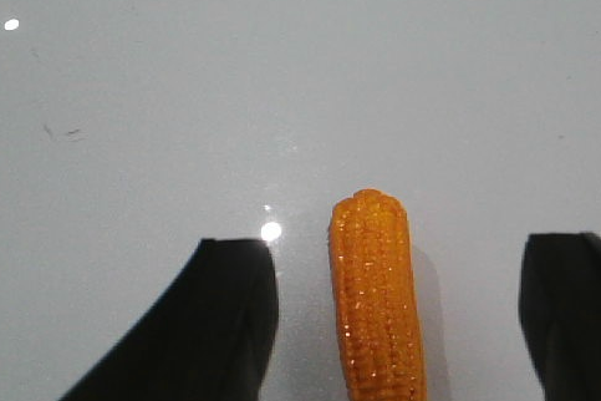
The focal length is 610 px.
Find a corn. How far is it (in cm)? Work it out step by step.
Pixel: (380, 339)
Edge pixels: (338, 315), (416, 306)
Span in the image = √((416 - 338)² + (315 - 306)²) = 79 px
Physical span ≈ 3.9 cm
Depth = focal length · physical span / span in the image = 610 · 3.9 / 79 = 30.1 cm
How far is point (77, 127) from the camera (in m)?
0.46
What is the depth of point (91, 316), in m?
0.36
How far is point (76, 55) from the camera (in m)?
0.51
